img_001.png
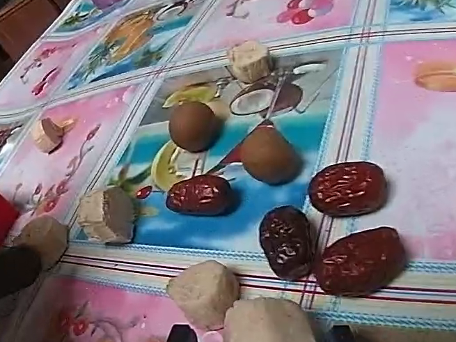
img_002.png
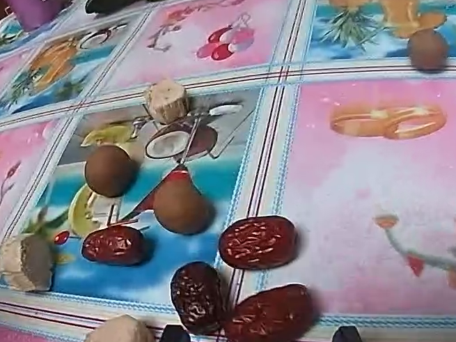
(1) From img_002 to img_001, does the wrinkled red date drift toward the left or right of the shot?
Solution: right
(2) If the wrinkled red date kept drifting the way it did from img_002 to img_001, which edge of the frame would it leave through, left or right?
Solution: right
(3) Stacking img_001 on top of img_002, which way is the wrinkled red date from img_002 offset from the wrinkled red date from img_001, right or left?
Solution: left
